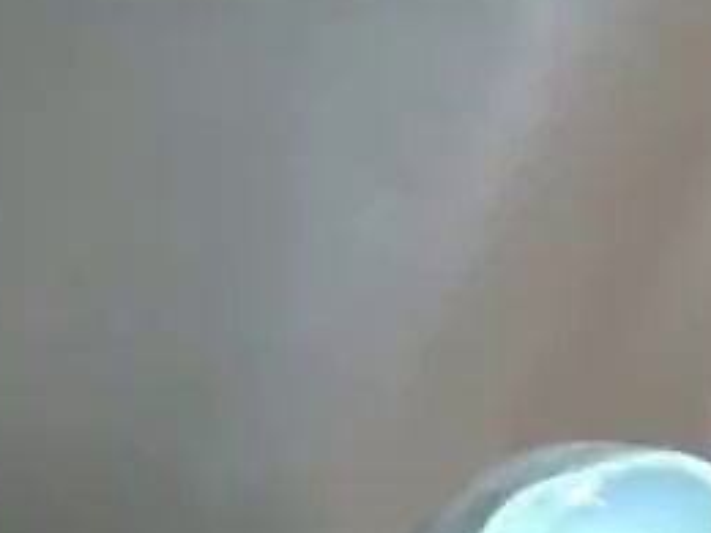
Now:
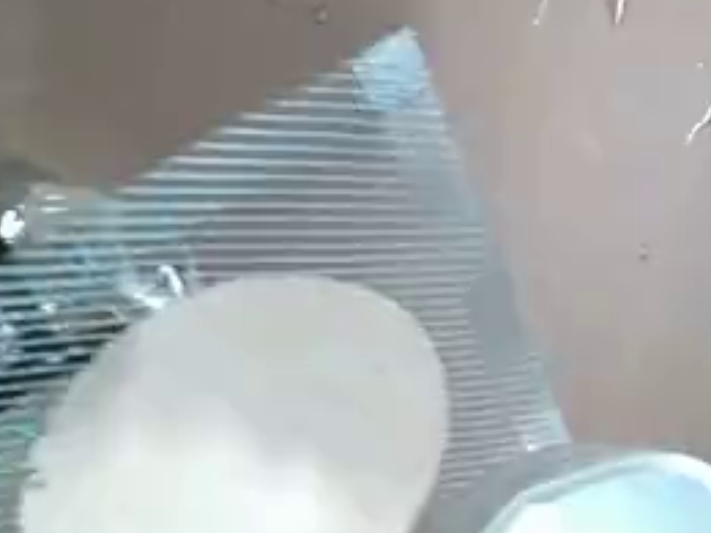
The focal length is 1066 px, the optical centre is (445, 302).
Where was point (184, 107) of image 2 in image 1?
out of view
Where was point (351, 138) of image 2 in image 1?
out of view
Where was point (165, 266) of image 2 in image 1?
out of view
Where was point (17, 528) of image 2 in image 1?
out of view
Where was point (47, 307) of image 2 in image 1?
out of view
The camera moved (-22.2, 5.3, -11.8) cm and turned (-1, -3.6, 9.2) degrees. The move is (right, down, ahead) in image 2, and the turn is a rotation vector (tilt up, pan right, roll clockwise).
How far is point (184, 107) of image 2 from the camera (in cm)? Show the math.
Match in image 1: out of view, so can't triangulate
Estimated depth ≈ 29.4 cm
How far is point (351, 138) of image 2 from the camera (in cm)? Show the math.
Match in image 1: out of view, so can't triangulate
Estimated depth ≈ 17.5 cm
